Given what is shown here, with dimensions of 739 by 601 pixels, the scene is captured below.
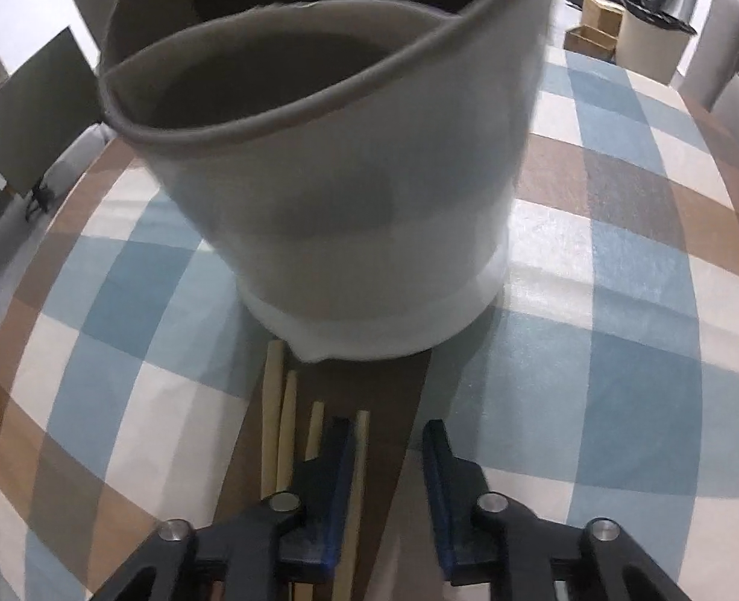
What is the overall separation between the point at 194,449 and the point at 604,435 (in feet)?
0.536

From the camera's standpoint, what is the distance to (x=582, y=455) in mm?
113

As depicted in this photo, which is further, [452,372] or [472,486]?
[452,372]

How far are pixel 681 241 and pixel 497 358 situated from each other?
138 millimetres

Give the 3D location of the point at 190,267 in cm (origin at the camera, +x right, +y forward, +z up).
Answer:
(-9.2, 17.5, 1.9)

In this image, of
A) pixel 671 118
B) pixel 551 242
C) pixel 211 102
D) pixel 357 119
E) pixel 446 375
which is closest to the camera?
pixel 357 119

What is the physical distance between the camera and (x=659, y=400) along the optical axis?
0.117 meters

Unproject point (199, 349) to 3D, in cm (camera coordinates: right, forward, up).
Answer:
(-7.6, 15.2, -2.0)

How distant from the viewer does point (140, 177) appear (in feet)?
0.737

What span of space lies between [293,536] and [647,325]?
0.162 m

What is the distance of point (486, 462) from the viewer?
11.8 cm

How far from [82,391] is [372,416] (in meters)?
0.156

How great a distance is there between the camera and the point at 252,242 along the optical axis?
0.079 m

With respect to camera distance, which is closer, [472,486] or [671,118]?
[472,486]

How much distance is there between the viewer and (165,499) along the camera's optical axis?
0.399ft

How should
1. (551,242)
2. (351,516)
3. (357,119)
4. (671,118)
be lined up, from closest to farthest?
1. (357,119)
2. (351,516)
3. (551,242)
4. (671,118)

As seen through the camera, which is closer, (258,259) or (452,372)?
(258,259)

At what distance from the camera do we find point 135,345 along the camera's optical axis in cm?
15.8

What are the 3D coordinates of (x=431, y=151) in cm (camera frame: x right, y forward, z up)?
(1.0, 5.8, 2.5)

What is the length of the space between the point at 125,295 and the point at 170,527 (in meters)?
0.153

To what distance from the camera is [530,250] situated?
157mm

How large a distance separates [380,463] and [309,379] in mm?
42

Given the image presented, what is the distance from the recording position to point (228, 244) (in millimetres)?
85
